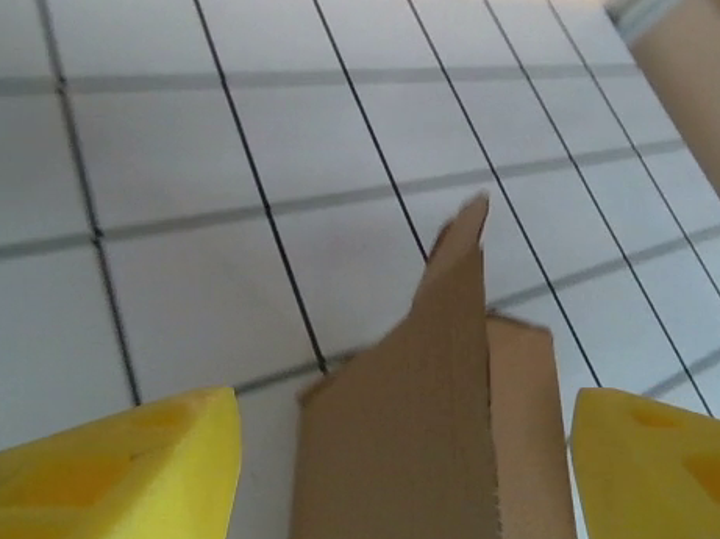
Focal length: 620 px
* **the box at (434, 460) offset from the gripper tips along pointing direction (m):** 0.059
